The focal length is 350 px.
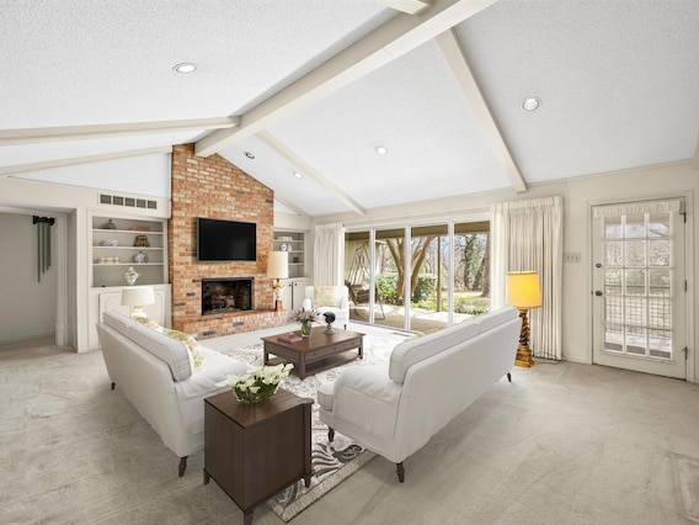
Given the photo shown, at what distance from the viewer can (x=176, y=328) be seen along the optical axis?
5.78 m

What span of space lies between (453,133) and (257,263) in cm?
447

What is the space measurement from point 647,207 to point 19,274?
29.8ft

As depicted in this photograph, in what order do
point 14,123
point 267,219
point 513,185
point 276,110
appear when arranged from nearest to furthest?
point 14,123
point 276,110
point 513,185
point 267,219

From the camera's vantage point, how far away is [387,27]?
2.79 meters

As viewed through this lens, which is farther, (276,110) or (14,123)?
(276,110)

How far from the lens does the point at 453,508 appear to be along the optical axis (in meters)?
1.87

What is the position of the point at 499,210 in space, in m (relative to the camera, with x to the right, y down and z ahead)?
(2.20, -0.77, 5.12)

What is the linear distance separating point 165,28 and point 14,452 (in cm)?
302

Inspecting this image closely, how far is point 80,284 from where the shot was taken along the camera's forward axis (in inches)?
201

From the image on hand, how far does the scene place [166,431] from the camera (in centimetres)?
226

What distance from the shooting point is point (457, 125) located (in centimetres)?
404

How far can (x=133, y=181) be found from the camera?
18.2ft

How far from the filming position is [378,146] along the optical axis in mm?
4807

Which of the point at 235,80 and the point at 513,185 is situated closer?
the point at 235,80

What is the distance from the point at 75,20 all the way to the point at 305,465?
2.78 metres

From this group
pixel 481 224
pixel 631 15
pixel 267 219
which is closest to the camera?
pixel 631 15

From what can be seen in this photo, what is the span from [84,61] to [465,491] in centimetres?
357

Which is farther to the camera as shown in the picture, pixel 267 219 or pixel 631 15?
pixel 267 219

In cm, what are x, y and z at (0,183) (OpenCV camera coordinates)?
(-440, -100, 449)

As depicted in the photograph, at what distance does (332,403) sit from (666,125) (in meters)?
4.07

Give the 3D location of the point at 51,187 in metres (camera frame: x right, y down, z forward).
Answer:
(-4.10, -1.02, 4.88)

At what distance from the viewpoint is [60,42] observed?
81.5 inches
